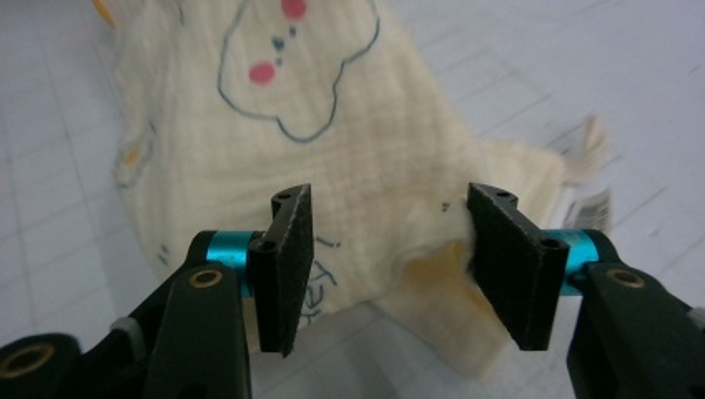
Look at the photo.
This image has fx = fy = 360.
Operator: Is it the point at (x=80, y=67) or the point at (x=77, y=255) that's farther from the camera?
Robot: The point at (x=80, y=67).
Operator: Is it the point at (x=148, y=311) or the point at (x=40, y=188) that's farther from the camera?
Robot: The point at (x=40, y=188).
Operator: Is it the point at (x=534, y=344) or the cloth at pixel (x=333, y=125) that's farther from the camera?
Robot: The cloth at pixel (x=333, y=125).
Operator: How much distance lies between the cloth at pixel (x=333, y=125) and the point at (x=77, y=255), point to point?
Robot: 4.1 in.
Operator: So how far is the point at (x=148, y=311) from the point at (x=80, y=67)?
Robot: 6.6 in.
